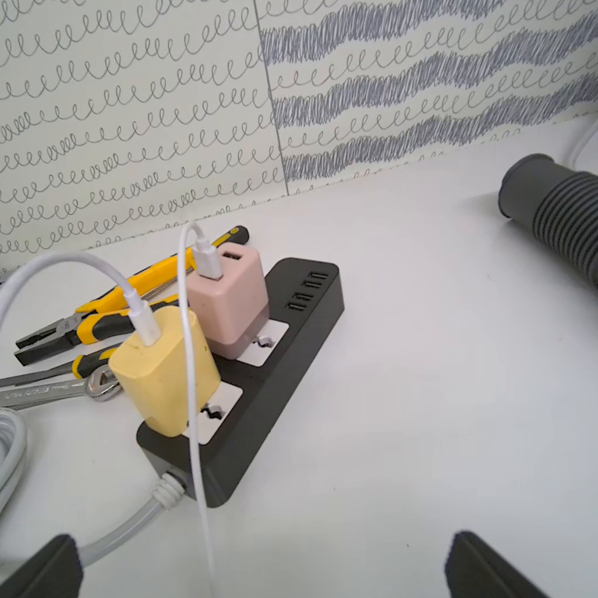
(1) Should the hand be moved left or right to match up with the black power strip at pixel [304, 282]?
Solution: Right
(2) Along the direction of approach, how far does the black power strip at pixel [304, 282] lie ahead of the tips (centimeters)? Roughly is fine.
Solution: ~18 cm
